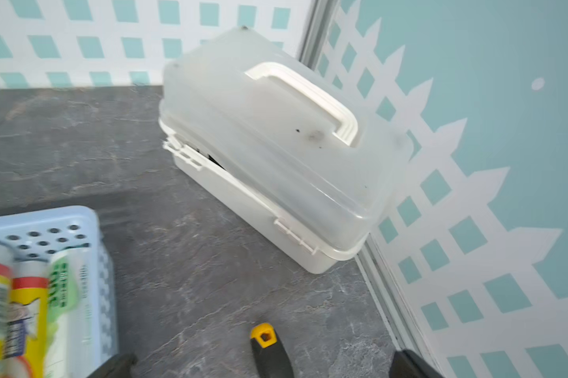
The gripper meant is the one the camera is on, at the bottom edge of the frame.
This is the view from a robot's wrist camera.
The white lidded box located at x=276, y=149 sits 19 cm from the gripper's fingertips.
The horizontal offset in the image from the tool tip to the basket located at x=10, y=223 is 21 cm to the left.
Looking down the gripper's axis, the fingertips are behind the basket by 13 cm.
Moving straight along its axis, the tool tip reaches the level of the yellow-and-black screwdriver after 10 cm.
